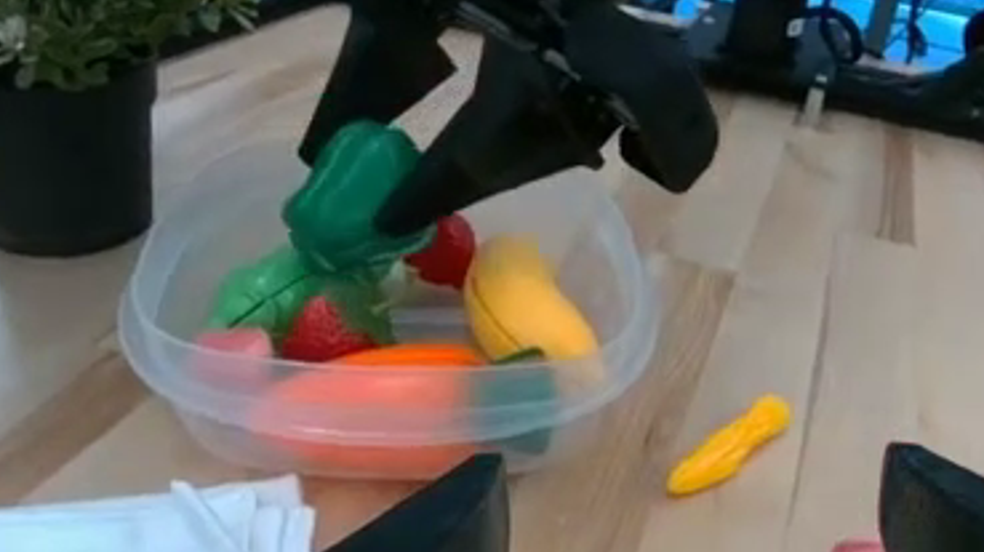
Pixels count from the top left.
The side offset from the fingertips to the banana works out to 4.3 centimetres left.
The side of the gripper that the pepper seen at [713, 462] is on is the right.
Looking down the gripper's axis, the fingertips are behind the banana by 20.1 centimetres.
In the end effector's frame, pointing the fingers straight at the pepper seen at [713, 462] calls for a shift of 2.5 centimetres right and 8.9 centimetres down.
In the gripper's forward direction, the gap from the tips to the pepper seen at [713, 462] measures 17.3 centimetres.
